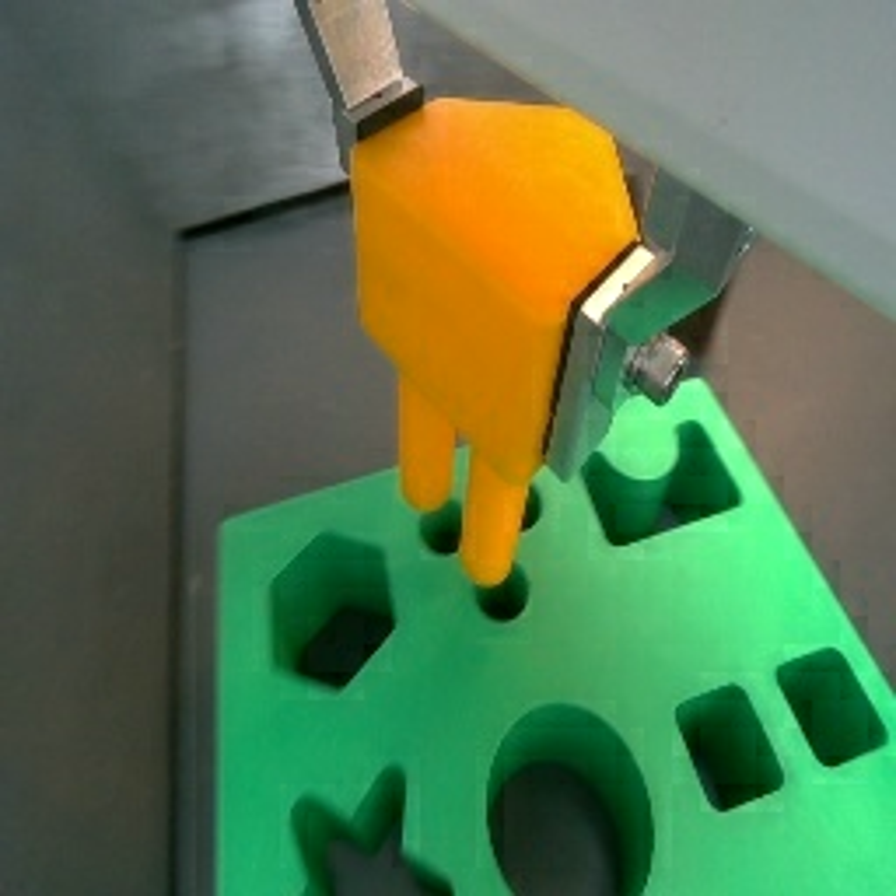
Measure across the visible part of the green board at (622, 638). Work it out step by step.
Real size ≈ 23.6 cm
Edges: (222, 638), (855, 638)
Size in pixels = 855 − 222 = 633 px
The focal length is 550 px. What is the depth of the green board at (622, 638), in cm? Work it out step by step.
Depth = focal length × real size ÷ size in pixels = 550 × 23.6 ÷ 633 = 20.5 cm
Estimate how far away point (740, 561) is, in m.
0.215
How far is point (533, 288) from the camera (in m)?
0.118
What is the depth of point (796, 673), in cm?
20.2
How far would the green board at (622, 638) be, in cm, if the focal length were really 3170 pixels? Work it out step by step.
Depth = focal length × real size ÷ size in pixels = 3170 × 23.6 ÷ 633 = 118.2 cm
